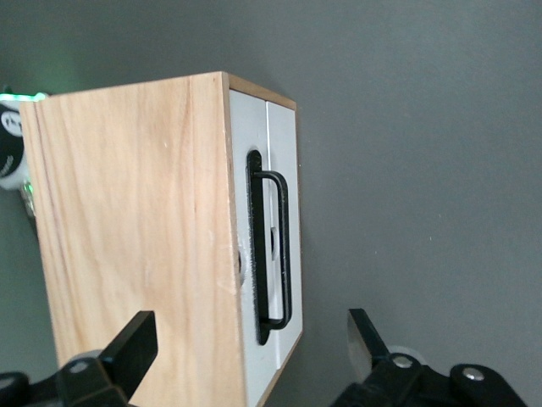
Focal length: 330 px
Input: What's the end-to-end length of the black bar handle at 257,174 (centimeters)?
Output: 17.3 centimeters
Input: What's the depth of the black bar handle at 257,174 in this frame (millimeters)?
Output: 321 millimeters
